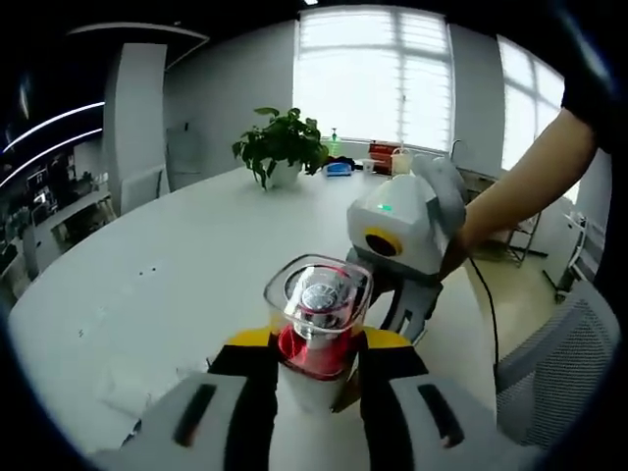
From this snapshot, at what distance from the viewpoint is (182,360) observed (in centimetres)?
17.7

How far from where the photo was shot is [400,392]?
1.96 inches

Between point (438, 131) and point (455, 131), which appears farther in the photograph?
point (438, 131)

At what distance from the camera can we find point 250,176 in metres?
1.080

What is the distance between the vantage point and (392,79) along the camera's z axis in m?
1.624

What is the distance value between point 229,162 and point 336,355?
2922 mm

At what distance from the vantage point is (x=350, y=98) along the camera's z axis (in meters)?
1.860

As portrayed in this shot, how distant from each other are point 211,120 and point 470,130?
3234mm

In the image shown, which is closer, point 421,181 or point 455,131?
point 421,181

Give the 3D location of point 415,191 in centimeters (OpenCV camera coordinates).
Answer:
(6.1, -2.7, 11.8)

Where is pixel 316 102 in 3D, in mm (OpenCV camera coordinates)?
(-21, -1475, 1979)

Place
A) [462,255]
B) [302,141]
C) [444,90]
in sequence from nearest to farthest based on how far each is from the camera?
[462,255] < [302,141] < [444,90]

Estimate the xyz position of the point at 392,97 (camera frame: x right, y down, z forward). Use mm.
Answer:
(773, -1435, 1725)

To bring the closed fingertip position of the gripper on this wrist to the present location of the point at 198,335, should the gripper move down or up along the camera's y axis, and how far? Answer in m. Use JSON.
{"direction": "down", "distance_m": 0.082}

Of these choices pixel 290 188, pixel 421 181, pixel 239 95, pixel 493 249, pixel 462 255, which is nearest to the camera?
pixel 421 181

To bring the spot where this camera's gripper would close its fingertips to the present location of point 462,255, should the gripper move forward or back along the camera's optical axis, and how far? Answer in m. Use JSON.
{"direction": "forward", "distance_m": 0.052}

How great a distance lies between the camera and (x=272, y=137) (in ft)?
2.233

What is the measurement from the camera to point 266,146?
0.696m

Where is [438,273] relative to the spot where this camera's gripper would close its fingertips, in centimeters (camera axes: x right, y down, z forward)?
(8.8, -2.3, 0.3)

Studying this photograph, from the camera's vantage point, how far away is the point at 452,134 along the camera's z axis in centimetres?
163.5

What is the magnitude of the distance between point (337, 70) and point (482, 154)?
1.826 meters

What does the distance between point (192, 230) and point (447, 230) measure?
1.842 ft

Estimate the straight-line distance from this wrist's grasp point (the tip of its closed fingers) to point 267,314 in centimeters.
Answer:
16.6

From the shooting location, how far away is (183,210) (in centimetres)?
62.5

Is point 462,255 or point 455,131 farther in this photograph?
point 455,131

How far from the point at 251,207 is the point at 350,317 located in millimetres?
606

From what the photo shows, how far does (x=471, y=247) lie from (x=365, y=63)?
2361mm
